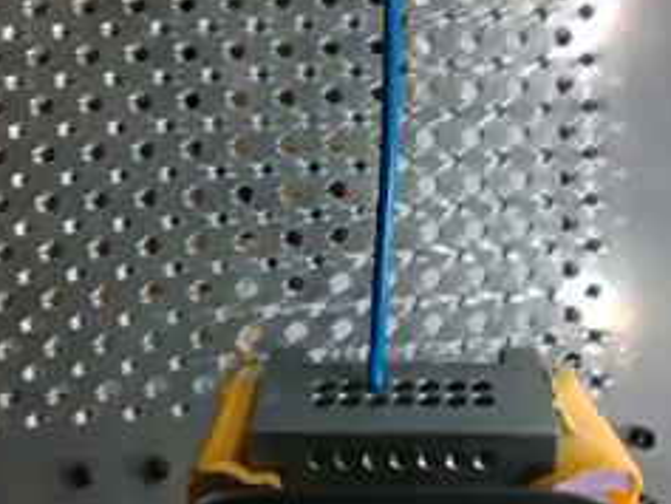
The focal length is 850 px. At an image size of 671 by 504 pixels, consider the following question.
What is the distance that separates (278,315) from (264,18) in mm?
125

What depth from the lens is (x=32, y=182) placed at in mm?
364

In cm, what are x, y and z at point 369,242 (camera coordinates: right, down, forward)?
(1.5, -0.4, 36.5)

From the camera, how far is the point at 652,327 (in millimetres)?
366

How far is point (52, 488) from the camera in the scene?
365 millimetres

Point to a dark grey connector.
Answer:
(397, 451)

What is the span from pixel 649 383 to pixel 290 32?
0.712ft

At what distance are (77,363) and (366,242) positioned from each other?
132 millimetres

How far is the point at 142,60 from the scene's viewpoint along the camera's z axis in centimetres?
36.8

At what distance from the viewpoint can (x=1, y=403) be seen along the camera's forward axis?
0.366 meters

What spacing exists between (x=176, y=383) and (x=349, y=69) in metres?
0.152

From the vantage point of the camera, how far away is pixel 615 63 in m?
0.365

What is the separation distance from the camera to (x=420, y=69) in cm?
36.5

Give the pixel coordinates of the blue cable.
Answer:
(389,142)

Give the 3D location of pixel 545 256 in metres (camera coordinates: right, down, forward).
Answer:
(0.091, 0.002, 0.365)

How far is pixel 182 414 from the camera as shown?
1.207ft
